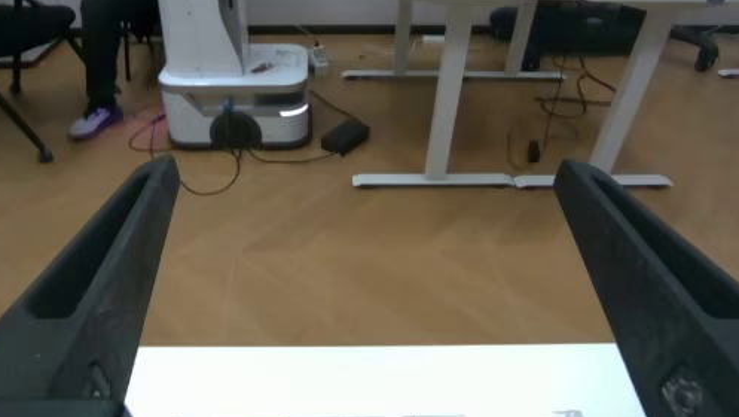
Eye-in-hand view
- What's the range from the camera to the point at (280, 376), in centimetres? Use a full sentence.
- The point at (280, 376) is at a depth of 37.0 cm.
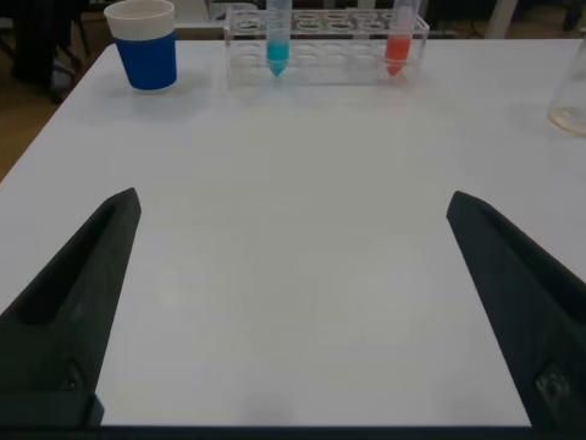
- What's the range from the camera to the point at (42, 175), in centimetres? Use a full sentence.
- The point at (42, 175) is at a depth of 35.1 cm.
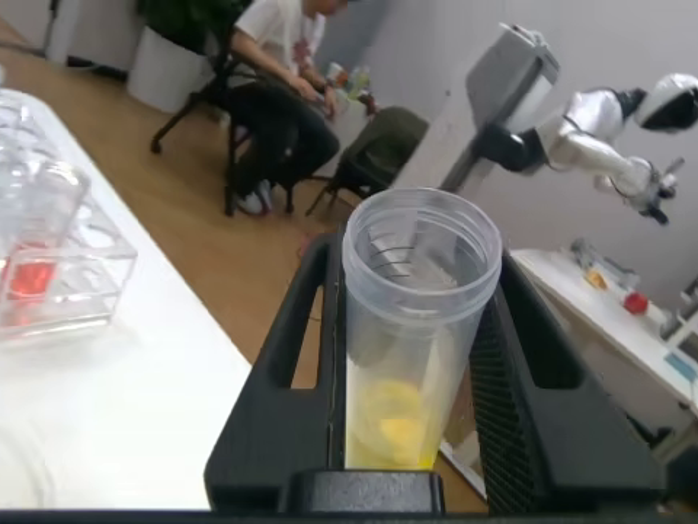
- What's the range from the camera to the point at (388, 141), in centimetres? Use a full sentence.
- The point at (388, 141) is at a depth of 282.5 cm.
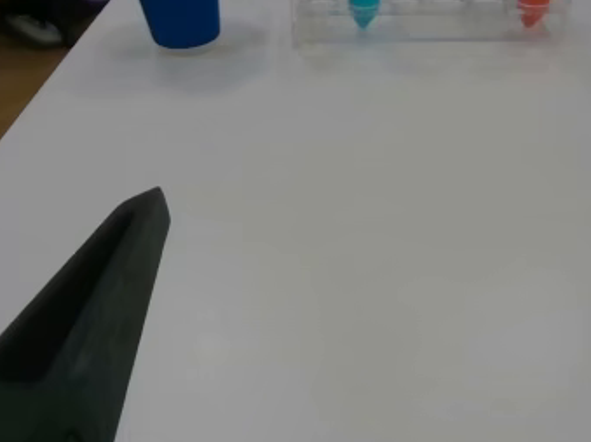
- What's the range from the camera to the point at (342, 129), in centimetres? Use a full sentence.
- The point at (342, 129) is at a depth of 40.0 cm.
